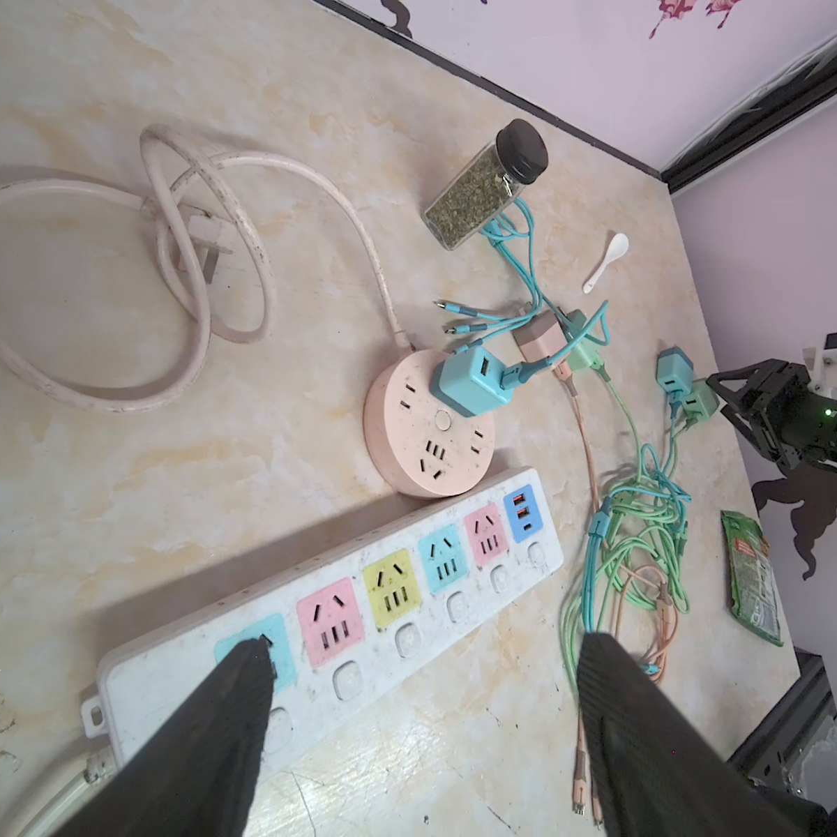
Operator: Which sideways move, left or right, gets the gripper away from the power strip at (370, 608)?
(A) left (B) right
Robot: (B) right
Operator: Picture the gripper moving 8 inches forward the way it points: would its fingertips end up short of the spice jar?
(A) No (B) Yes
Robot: (B) Yes
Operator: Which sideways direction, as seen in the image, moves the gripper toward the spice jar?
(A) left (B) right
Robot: (B) right
